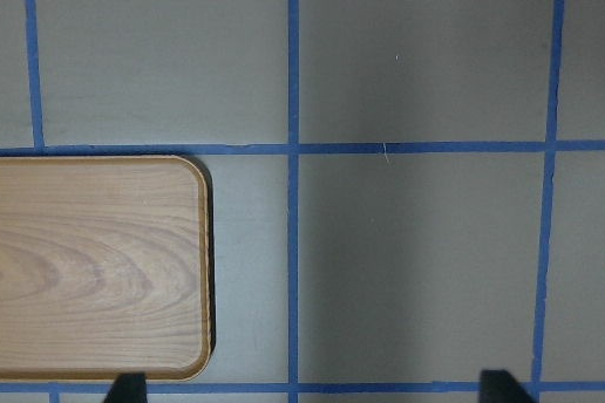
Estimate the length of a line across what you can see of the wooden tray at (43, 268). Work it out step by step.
True size ≈ 22.3 cm
Edge pixels: (50, 158), (50, 378)
Size in pixels = 378 − 158 = 220 px
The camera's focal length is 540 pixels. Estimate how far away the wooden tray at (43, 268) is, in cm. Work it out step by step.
Depth = focal length × true size / size in pixels = 540 × 22.3 / 220 = 54.7 cm
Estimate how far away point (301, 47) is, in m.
0.51
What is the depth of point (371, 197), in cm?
52.3
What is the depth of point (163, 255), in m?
0.53
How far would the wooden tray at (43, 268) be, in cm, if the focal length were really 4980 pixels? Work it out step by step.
Depth = focal length × true size / size in pixels = 4980 × 22.3 / 220 = 504.8 cm
